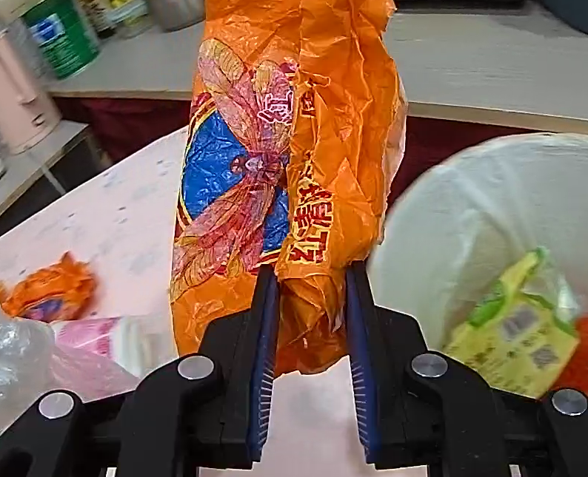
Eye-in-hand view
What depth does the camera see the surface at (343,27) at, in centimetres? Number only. 12.7
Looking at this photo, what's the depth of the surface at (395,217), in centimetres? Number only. 32.9
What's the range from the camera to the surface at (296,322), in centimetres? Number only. 11.8
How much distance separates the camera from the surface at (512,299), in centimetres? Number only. 36.8
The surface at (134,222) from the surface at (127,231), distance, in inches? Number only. 0.5
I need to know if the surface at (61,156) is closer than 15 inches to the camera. Nope
